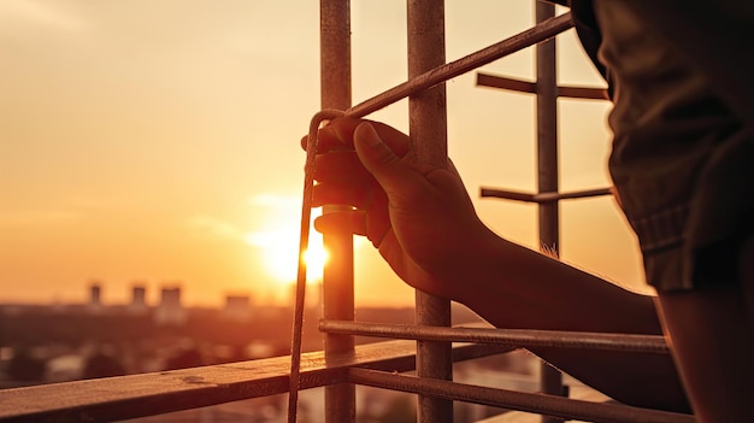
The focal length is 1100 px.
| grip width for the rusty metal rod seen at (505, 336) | 1.1 centimeters |
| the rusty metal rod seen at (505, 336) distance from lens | 87.4 centimeters |
